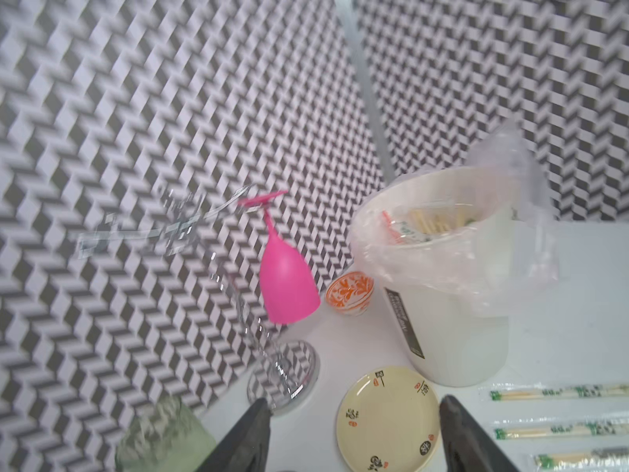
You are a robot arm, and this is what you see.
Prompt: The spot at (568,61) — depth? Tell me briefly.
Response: Looks like 44.6 cm.

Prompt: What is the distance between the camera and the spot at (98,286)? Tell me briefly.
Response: That's 44.6 cm.

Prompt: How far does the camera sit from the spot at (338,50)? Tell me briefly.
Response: Roughly 66.6 cm.

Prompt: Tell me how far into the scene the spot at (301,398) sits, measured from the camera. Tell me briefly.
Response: Approximately 44.6 cm.

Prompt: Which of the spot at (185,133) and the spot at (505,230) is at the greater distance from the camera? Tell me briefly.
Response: My answer is the spot at (185,133).

